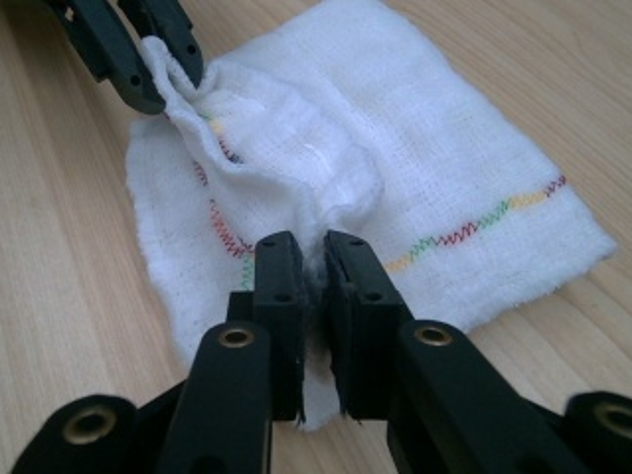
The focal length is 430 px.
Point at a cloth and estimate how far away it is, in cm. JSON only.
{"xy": [409, 168], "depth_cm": 14.1}
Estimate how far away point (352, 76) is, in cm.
15.5
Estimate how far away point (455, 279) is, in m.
0.132
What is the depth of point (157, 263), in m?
0.137
